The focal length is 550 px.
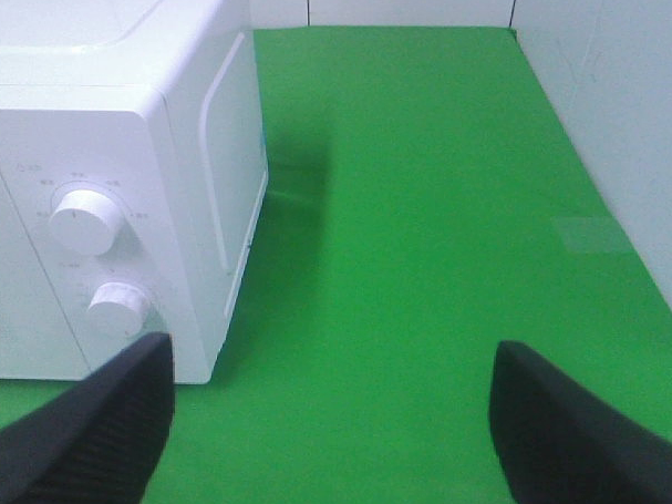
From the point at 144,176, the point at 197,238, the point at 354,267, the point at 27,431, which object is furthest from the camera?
the point at 354,267

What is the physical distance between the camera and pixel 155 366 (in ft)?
0.345

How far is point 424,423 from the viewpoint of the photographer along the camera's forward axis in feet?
1.415

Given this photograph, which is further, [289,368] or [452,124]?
[452,124]

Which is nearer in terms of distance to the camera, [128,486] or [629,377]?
[128,486]

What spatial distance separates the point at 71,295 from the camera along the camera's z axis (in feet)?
1.237

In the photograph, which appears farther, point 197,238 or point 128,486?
point 197,238

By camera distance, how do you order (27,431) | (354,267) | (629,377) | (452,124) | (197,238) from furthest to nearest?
(452,124) → (354,267) → (629,377) → (197,238) → (27,431)

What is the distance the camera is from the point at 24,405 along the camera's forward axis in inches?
17.39

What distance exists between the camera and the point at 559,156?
69.4cm

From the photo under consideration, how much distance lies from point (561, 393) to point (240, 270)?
444 millimetres

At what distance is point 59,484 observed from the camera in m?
0.070

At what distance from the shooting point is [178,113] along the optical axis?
0.336 metres

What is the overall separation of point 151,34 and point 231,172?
136 mm

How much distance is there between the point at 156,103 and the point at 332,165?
0.393 meters

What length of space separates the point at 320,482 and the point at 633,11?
0.529m

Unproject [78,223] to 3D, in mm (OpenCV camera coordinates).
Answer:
(-146, -16, 316)

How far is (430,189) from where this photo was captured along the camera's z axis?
647mm

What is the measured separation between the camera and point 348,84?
839 mm

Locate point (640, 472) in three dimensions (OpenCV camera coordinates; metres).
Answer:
(0.040, 0.029, 0.074)

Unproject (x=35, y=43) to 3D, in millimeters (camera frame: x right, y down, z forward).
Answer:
(-194, -134, 357)

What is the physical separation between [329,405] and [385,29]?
0.770 m

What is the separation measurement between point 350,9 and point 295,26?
101mm
